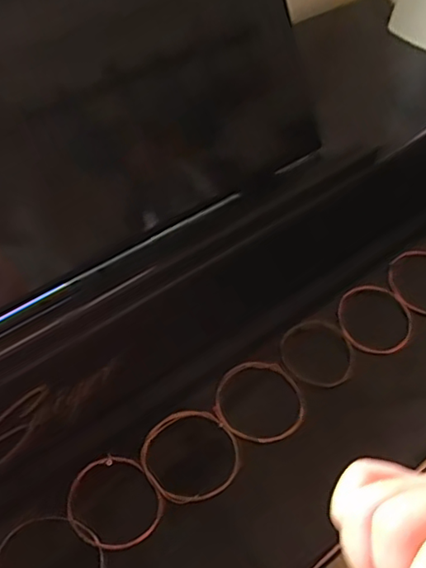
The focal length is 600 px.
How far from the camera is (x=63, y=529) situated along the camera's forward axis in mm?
1235

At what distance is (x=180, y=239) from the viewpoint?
824 millimetres

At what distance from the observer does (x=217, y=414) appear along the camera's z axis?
0.459m

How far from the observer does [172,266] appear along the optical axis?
2.794ft

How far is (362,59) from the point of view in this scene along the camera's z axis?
717 mm

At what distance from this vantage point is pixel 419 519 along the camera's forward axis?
6.44 inches

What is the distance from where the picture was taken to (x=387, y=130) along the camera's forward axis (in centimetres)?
72.2

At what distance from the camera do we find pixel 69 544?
1.240m
